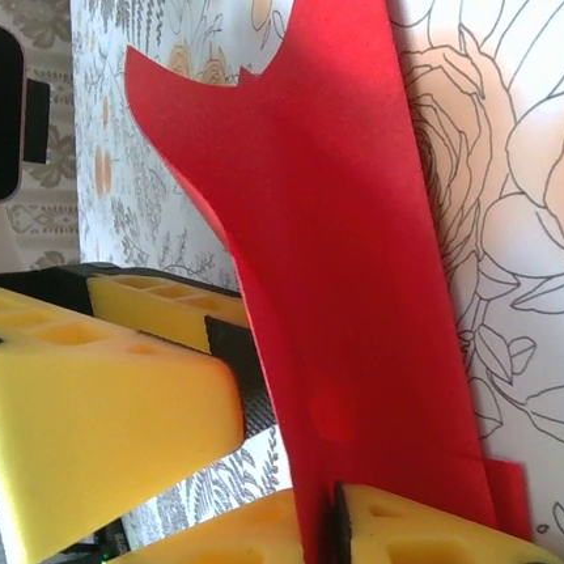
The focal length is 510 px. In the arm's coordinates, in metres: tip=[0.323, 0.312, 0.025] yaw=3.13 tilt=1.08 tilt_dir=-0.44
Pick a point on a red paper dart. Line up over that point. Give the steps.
Red paper dart: at (296, 160)
Where the gripper would land: (392, 490)
Gap right in the image ≈ -0.017 m
Gap up in the image ≈ 0.067 m
Image right, in the arm's axes = (cos(yaw), sin(yaw)) = (cos(3.13), sin(3.13)) = (-1.000, 0.012)
Image up, in the arm's axes = (-sin(yaw), cos(yaw)) = (-0.012, -1.000)
Move = gap right × image right + gap up × image up = -0.017 × (-1.000, 0.012) + 0.067 × (-0.012, -1.000) = (0.016, -0.067) m
Goal = tip + move = (0.323, 0.312) + (0.016, -0.067) = (0.339, 0.245) m
Length of the move = √(0.016² + (-0.067)²) = 0.069 m
Lined up to begin with (within 0.02 m)? 0.069 ≥ 0.02, so no
